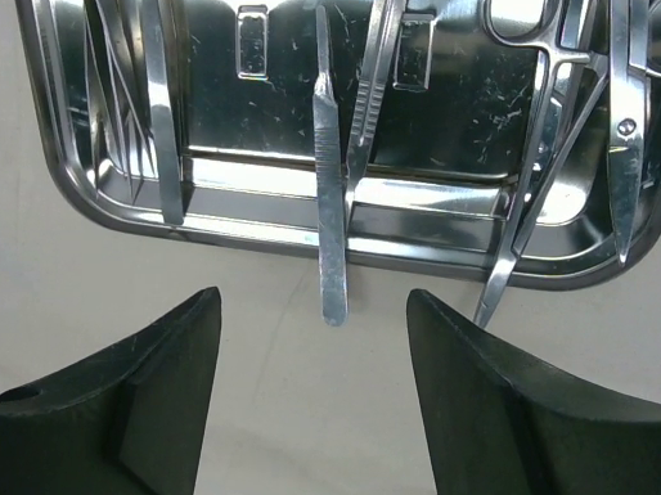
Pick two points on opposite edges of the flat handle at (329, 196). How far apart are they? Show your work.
Actual size ~ 12.5 cm
Edge pixels: (322, 5), (335, 325)
Size in the image = sqrt((335 - 322)**2 + (325 - 5)**2) = 320 px
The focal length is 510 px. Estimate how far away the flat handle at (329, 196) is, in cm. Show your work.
Depth = focal length * actual size / size in the image = 510 * 12.5 / 320 = 19.9 cm
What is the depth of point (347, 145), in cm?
19.6
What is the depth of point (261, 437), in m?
0.28
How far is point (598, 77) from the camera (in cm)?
16.0
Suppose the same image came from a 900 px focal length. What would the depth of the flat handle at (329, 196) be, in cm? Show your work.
Depth = focal length * actual size / size in the image = 900 * 12.5 / 320 = 35.2 cm
